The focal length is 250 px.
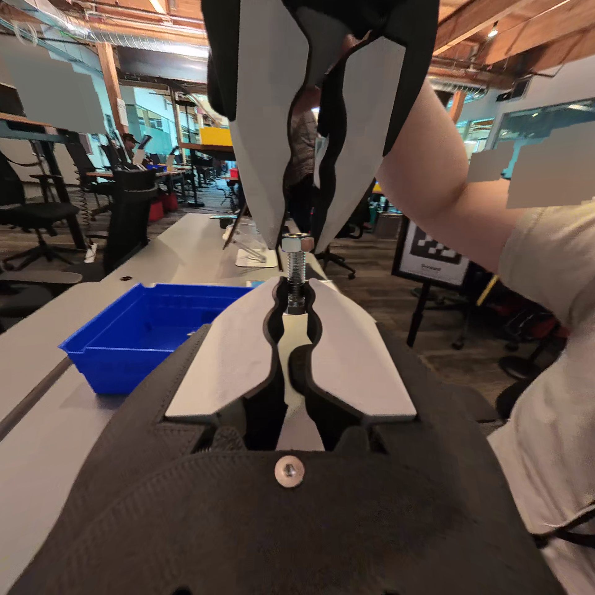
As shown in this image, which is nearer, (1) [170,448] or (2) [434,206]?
(1) [170,448]

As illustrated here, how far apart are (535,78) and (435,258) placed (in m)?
7.255

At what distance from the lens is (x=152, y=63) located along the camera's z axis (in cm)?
480.1

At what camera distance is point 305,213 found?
6.445ft

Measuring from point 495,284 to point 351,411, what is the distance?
1894 millimetres

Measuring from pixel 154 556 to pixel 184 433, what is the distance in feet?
0.073

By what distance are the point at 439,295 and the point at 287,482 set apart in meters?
2.695

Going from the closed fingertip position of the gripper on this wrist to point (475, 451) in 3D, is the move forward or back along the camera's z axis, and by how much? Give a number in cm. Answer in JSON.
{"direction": "back", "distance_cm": 8.7}

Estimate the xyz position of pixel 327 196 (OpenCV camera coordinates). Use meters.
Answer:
(0.014, -0.049, 0.121)

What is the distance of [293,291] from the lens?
133 mm

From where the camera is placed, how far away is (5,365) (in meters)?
0.428

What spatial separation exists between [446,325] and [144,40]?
6.289 meters

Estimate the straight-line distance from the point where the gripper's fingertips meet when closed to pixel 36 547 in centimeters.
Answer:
36.4

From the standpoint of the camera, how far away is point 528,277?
29.0 centimetres

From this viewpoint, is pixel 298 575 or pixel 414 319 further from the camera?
pixel 414 319

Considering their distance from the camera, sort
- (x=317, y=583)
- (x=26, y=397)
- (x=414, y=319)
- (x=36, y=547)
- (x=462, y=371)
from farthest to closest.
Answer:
(x=462, y=371) > (x=414, y=319) > (x=26, y=397) > (x=36, y=547) > (x=317, y=583)

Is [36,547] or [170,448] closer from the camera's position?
[170,448]

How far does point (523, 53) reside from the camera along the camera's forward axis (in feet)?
16.057

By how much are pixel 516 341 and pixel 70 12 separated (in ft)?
23.941

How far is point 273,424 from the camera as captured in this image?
0.370 meters

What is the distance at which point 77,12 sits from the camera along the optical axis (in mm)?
3947

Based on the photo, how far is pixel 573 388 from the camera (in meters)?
0.273

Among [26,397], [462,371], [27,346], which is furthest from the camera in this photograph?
[462,371]

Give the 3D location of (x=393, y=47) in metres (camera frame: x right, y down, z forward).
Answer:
(0.039, -0.103, 0.102)

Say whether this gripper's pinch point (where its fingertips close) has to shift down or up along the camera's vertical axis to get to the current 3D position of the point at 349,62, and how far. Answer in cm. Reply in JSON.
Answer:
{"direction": "up", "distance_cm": 8.5}

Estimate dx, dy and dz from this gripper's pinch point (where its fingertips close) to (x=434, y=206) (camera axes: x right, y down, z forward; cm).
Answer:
(17.1, -10.4, 16.6)

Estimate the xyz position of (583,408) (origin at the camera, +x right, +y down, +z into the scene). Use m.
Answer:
(0.298, 0.116, 0.260)
